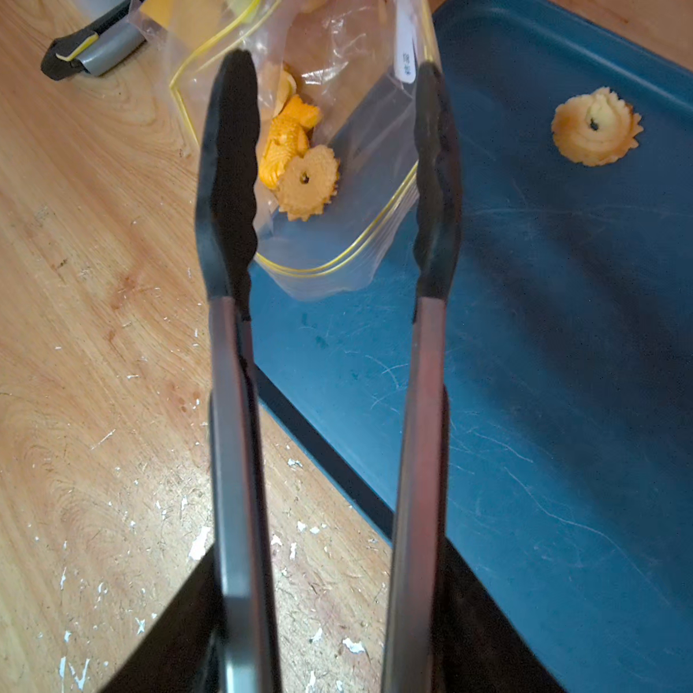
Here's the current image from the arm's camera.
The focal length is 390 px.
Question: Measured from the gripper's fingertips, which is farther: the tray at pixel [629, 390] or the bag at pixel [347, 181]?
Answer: bag

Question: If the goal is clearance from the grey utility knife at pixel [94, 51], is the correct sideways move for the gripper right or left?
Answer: right

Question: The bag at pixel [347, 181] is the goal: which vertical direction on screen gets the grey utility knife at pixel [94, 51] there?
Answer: down

